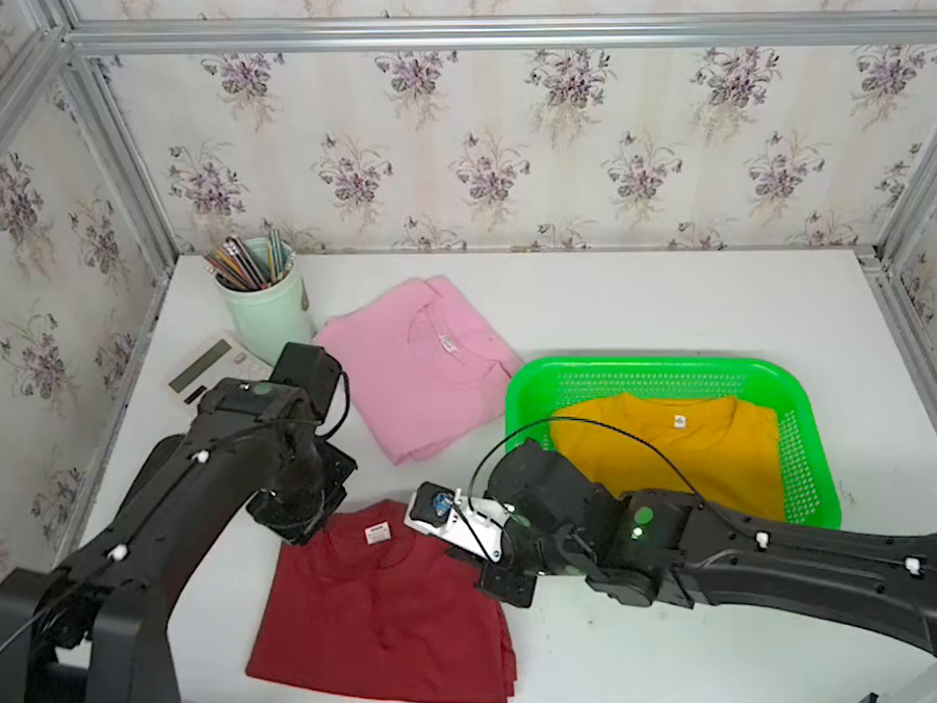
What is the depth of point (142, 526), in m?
0.482
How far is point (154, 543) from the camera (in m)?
0.475
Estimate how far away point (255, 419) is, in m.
0.590
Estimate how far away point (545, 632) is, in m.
0.855
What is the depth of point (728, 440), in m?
0.968
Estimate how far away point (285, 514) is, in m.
0.753
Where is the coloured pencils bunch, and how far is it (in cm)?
(236, 266), 102.5 cm
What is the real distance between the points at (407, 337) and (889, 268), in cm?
81.3
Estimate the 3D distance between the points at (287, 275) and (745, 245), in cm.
74.1
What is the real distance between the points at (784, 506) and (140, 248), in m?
1.021
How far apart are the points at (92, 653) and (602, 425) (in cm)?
41.3
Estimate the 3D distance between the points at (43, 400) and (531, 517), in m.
0.703
